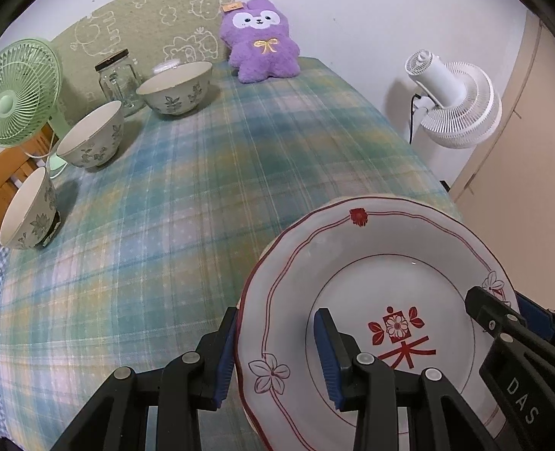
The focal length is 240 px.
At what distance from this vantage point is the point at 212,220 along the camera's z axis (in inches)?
8.35

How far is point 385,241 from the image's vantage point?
140 mm

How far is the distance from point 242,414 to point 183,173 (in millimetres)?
244

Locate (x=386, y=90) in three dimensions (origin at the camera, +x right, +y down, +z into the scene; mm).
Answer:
(339, -438, 595)

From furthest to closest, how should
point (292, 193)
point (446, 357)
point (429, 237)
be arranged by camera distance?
point (292, 193), point (429, 237), point (446, 357)

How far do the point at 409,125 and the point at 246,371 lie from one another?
68.2 centimetres

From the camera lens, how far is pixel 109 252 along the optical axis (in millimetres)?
199

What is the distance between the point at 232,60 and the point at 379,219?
1.355ft

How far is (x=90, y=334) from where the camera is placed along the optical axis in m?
0.152

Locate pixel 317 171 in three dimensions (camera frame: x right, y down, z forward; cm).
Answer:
(4.1, -5.6, 23.9)

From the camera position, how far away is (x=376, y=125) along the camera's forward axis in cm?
29.3

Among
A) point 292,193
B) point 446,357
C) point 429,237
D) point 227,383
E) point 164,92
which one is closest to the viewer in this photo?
point 227,383

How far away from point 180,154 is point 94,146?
4.98 inches

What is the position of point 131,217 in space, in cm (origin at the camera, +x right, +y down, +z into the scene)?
(-15.8, -1.3, 22.1)

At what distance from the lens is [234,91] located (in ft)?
1.195

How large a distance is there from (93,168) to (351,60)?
2.127 feet

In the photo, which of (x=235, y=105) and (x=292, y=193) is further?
(x=235, y=105)

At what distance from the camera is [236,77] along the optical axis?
409 millimetres

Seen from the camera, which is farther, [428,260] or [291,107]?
[291,107]

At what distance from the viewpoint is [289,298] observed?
0.117 meters

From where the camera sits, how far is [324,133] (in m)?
0.278

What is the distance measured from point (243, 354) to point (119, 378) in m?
0.054

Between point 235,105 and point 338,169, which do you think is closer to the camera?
point 338,169
